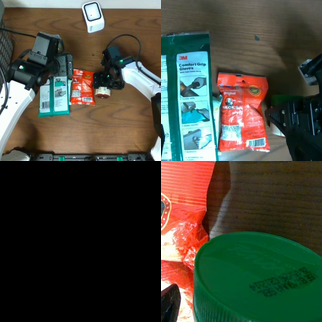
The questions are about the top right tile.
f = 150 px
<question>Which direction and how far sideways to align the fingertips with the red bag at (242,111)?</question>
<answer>3.5 cm right</answer>
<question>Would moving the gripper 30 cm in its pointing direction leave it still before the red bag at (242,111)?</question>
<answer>no</answer>
